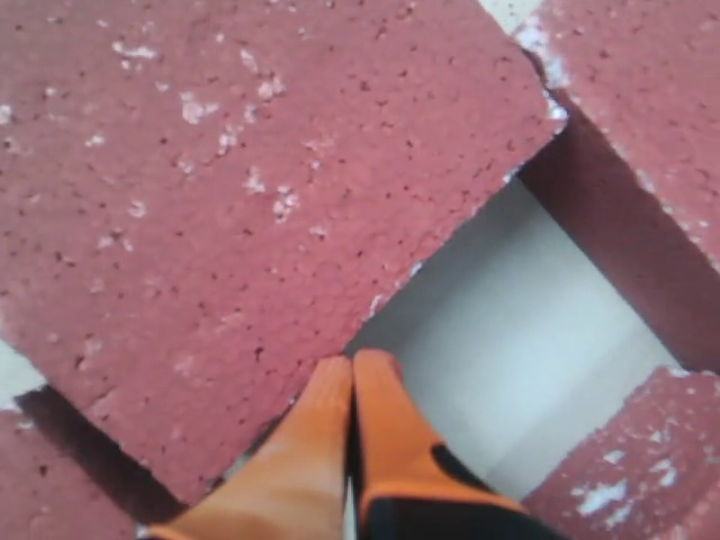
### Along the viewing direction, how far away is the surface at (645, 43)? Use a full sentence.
The distance from the camera to the surface at (645, 43) is 0.127m.

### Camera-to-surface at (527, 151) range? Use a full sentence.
The surface at (527, 151) sits 0.123m from the camera.

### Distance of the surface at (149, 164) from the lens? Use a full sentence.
The distance between the lens and the surface at (149, 164) is 0.114m.

